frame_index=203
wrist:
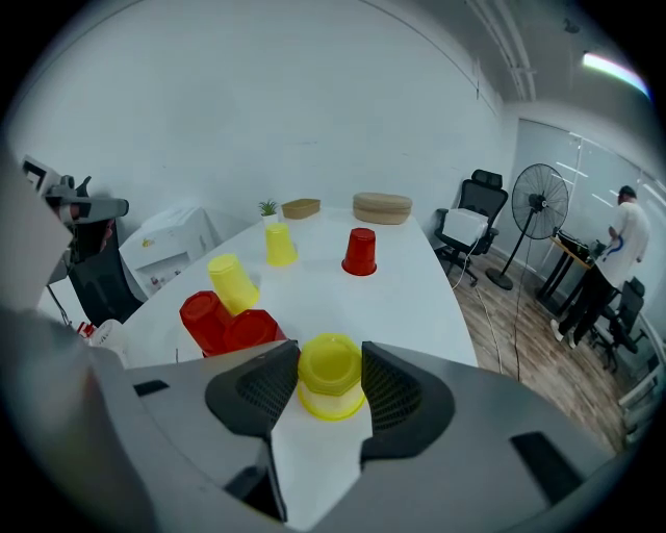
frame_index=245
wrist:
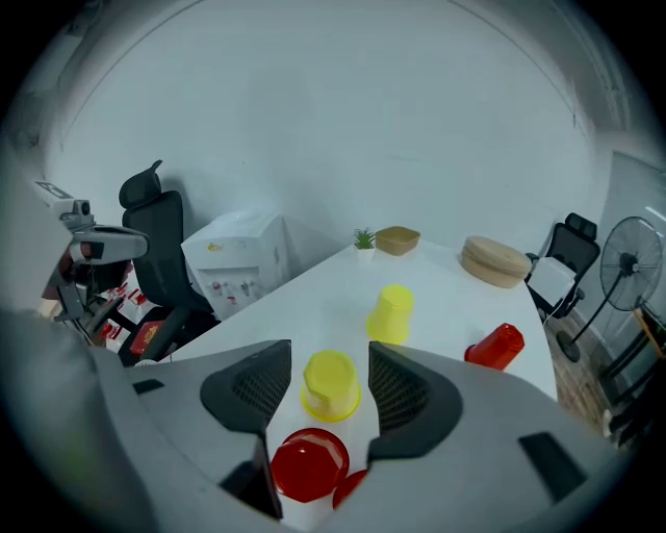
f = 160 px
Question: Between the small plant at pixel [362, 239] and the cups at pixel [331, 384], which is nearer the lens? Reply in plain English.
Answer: The cups is in front.

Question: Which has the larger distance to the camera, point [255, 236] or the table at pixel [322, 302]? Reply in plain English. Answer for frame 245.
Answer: Farther: point [255, 236]

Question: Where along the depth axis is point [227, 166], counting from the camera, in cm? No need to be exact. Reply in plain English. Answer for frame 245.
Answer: 54 centimetres from the camera.

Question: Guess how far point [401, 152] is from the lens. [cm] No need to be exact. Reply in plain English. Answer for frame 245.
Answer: Looks like 55 centimetres.

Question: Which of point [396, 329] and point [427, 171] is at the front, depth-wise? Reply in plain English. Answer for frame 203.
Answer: That's point [396, 329].

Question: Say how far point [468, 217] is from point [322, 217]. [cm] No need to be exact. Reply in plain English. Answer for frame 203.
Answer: They're about 138 centimetres apart.

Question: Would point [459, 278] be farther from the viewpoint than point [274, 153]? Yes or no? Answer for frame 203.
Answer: Yes.

